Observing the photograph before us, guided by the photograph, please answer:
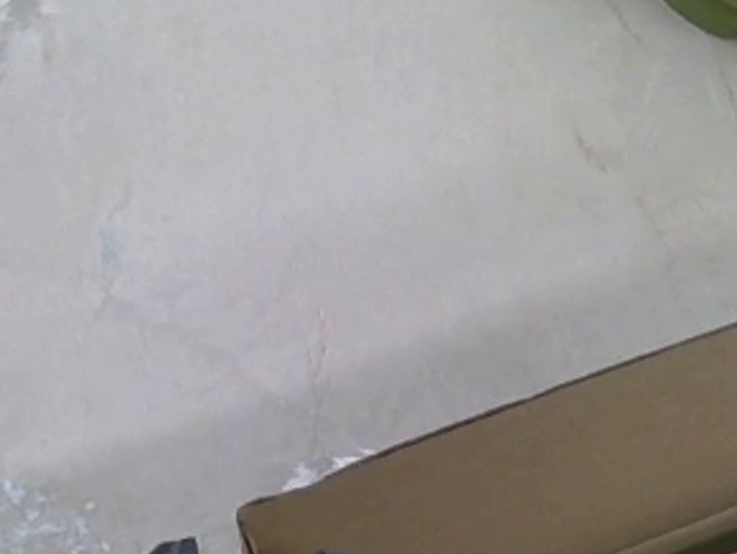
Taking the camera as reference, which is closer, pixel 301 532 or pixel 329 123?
pixel 301 532

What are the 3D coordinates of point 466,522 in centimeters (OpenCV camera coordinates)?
(1.8, 4.6, 18.2)

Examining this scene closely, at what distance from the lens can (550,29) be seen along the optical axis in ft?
1.646

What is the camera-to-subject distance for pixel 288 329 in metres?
0.399

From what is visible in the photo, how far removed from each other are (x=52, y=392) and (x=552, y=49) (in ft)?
0.942

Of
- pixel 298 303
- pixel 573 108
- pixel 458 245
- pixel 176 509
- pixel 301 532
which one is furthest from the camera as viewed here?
pixel 573 108

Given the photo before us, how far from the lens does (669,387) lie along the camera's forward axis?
19.2 centimetres

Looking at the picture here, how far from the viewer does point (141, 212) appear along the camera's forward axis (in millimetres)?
411

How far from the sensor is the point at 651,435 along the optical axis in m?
0.196

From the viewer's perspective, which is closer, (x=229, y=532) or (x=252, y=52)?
(x=229, y=532)

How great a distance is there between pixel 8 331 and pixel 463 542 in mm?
249

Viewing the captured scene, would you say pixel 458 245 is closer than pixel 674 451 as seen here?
No

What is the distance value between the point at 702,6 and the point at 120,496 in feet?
1.195

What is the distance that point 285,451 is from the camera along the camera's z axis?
37.5 cm

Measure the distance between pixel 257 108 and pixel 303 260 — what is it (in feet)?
0.254

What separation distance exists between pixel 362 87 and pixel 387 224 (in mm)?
71

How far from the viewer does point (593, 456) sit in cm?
19.2

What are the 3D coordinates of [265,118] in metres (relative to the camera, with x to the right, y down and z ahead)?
(-0.046, -0.068, 0.445)

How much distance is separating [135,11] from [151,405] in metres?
0.190

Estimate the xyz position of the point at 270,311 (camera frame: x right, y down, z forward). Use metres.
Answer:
(-0.040, 0.014, 0.401)

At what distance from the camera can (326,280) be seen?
1.355ft

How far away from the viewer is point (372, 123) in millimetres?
455

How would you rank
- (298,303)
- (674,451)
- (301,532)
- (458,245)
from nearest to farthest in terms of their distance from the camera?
1. (301,532)
2. (674,451)
3. (298,303)
4. (458,245)
